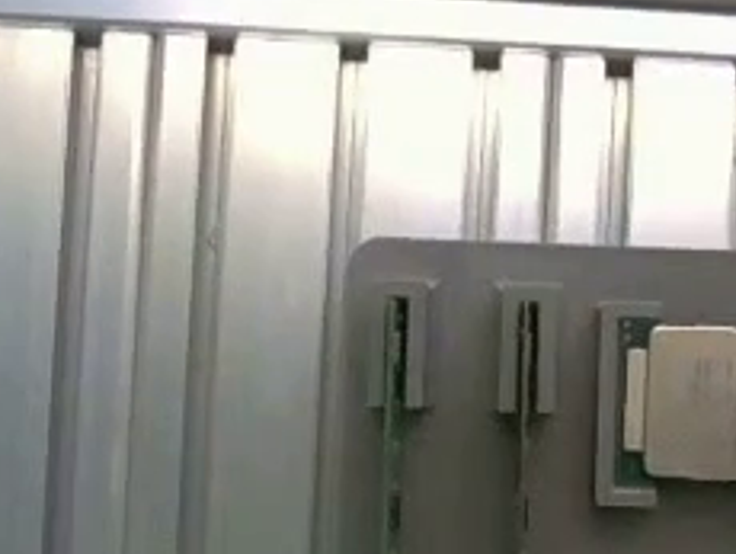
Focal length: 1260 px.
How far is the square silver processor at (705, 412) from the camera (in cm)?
35.3
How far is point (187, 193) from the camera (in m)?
0.374
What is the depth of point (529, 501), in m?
0.366
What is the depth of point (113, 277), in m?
0.373
